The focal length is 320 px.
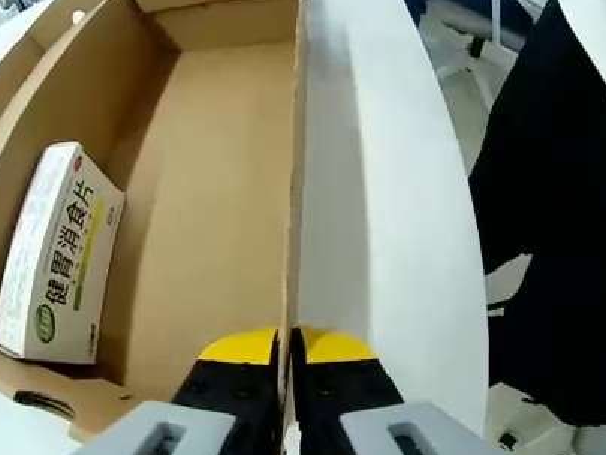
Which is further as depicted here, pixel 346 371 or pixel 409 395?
pixel 409 395

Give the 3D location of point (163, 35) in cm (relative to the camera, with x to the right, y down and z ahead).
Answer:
(-12.6, -17.4, 23.1)

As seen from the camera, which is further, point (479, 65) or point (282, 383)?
point (479, 65)

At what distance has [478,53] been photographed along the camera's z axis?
1124mm

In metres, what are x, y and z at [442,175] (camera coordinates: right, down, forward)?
(0.093, -0.032, 0.194)

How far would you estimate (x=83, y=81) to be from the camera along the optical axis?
6.31 inches

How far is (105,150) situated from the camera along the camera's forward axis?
200mm

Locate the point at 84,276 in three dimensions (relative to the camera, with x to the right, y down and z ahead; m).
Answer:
(-0.123, 0.031, 0.148)

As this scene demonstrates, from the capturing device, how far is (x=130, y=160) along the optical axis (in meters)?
0.205

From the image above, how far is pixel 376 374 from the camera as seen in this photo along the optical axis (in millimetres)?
78

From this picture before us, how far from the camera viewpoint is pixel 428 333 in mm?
159

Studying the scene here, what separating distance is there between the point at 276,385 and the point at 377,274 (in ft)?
0.357

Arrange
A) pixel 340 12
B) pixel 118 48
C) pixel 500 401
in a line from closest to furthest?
1. pixel 118 48
2. pixel 340 12
3. pixel 500 401

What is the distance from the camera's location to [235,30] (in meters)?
0.232

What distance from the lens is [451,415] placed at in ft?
0.456

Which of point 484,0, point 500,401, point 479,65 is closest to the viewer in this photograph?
point 484,0

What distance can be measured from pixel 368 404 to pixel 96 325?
168 millimetres

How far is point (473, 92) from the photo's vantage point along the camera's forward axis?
3.790 feet

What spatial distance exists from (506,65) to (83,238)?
1.706m

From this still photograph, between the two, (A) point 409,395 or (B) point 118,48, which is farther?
(B) point 118,48

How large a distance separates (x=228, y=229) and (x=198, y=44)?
0.186 m

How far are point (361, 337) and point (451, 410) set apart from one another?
0.230 ft

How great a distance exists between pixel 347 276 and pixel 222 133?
12.7cm
